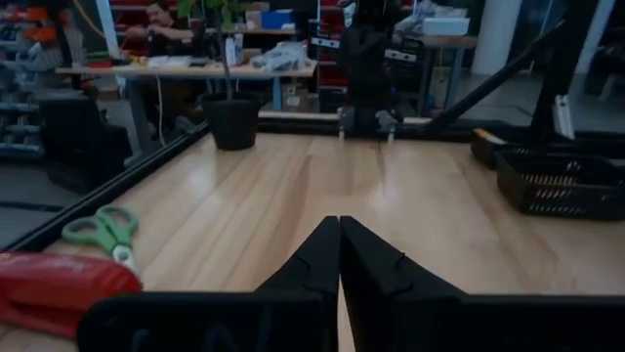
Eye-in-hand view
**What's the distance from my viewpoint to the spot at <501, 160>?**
~479 mm

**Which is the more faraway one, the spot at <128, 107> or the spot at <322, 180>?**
The spot at <128, 107>

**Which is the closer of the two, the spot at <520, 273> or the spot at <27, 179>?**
The spot at <520, 273>

